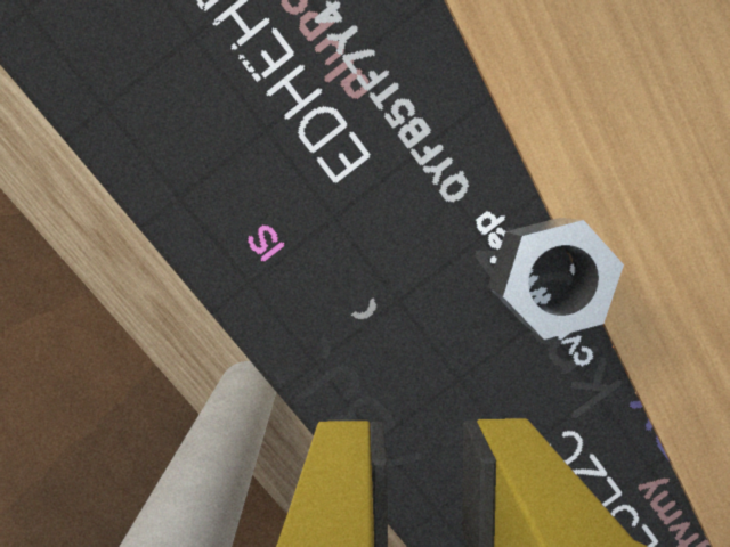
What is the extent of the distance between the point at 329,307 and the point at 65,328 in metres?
0.699

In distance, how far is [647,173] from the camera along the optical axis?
14.2 centimetres

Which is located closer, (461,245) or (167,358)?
(461,245)

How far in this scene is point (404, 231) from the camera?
0.142m

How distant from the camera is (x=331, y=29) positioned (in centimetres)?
13.4

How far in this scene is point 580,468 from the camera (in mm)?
155

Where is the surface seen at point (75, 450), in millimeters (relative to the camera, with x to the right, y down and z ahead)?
(-311, 191, 594)

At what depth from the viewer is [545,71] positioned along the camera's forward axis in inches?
5.37

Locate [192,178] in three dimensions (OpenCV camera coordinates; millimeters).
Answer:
(-43, -24, 137)

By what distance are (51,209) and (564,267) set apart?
86.2 cm

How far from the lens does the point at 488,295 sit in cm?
14.6

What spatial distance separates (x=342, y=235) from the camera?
0.142 m

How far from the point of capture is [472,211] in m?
0.142

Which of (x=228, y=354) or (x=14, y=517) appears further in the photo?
(x=228, y=354)

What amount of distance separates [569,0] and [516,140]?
0.035 m

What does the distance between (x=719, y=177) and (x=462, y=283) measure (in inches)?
2.81

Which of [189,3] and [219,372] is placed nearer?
[189,3]
